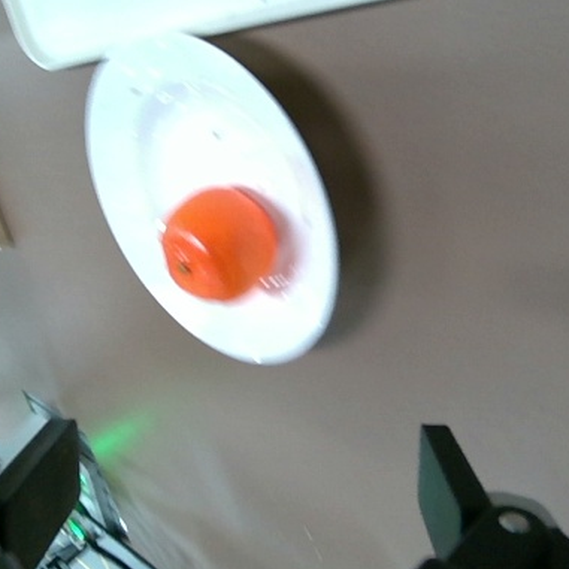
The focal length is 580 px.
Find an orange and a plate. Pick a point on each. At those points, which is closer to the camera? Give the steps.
Orange: at (220, 239), depth ≈ 33.9 cm
Plate: at (179, 120), depth ≈ 37.8 cm
Comparison: 33.9 < 37.8
Closer to the camera: orange
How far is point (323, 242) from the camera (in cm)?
31.2
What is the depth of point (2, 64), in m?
0.537
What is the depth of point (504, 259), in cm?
28.3
